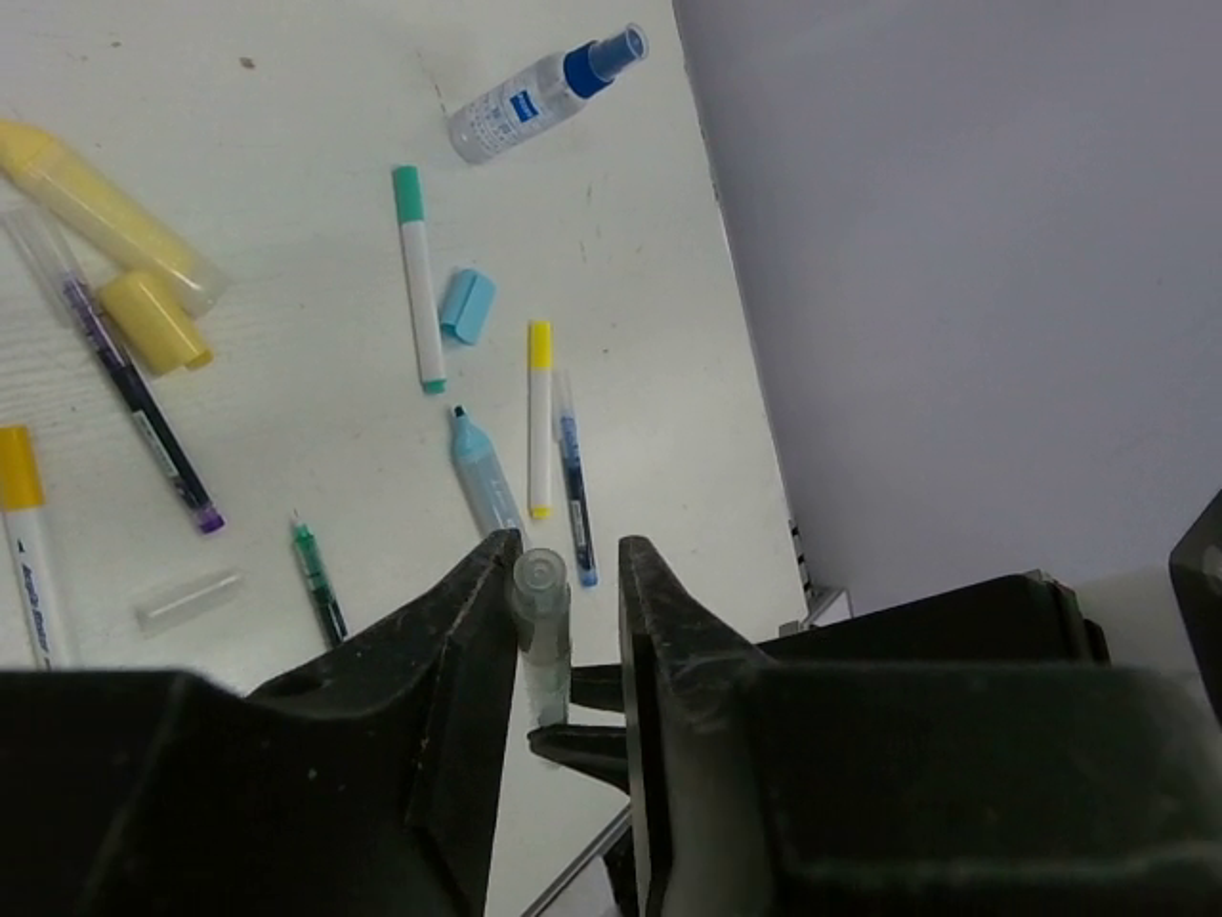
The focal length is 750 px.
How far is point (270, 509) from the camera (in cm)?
34.5
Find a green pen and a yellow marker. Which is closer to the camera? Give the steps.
Green pen: pixel (308, 553), depth ≈ 35.2 cm
Yellow marker: pixel (35, 161), depth ≈ 27.5 cm
Compare the depths: 27.5 < 35.2
Closer to the camera: yellow marker
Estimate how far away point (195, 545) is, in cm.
32.0
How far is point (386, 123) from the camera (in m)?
0.402
